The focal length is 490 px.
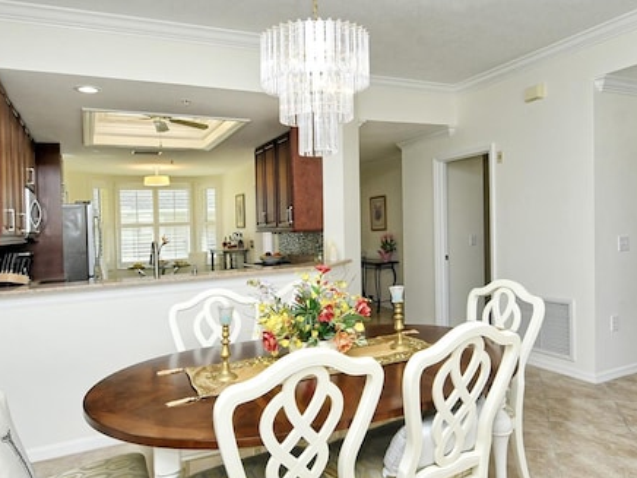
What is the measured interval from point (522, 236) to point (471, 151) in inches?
41.3

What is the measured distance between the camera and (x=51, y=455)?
2876mm

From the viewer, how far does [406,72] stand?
4497 millimetres

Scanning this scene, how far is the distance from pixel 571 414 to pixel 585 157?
1.94 metres

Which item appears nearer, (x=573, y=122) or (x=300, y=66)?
(x=300, y=66)

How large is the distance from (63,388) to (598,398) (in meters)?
3.57

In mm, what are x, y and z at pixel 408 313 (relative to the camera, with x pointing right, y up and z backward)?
(1143, -945, -6146)

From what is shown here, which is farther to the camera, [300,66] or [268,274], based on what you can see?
[268,274]

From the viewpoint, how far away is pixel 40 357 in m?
2.88

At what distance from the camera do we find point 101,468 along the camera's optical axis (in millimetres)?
1760

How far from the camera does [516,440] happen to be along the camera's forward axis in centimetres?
228

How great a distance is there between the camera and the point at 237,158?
24.1 ft

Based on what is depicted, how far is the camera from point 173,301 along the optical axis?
325cm

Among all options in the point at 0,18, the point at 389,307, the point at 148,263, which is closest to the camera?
the point at 0,18

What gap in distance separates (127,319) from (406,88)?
3284 millimetres

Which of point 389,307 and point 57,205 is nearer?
point 57,205

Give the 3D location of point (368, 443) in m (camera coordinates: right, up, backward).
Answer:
(0.20, -0.81, -1.91)

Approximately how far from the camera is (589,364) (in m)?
3.80

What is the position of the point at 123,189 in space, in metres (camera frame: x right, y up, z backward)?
(-3.72, 0.94, -9.59)

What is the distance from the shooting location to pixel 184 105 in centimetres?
406

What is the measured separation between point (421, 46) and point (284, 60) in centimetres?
189

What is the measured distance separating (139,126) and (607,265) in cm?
507

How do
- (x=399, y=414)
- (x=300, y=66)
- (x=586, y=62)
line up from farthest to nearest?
(x=586, y=62)
(x=300, y=66)
(x=399, y=414)
